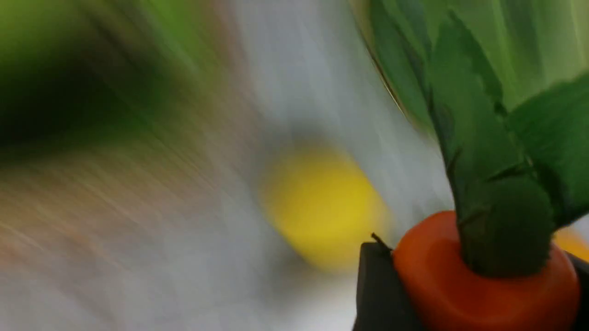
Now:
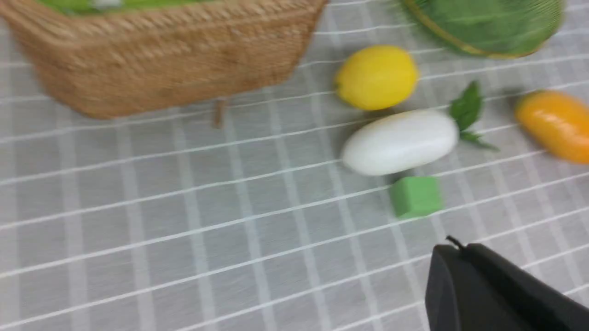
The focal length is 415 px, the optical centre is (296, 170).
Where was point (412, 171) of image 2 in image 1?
out of view
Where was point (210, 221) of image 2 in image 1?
out of view
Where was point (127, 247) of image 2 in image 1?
out of view
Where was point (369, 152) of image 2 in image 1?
out of view
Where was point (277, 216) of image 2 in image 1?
out of view
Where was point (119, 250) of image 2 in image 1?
out of view
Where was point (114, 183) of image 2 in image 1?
out of view
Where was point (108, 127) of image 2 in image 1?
out of view
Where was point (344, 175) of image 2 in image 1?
out of view
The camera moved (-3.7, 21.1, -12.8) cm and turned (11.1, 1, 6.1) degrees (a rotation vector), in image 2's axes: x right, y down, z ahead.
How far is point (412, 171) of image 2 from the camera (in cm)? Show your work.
Match in image 1: out of view, so can't triangulate
Estimated depth ≈ 45.4 cm
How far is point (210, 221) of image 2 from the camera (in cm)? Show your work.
Match in image 1: out of view, so can't triangulate
Estimated depth ≈ 39.0 cm
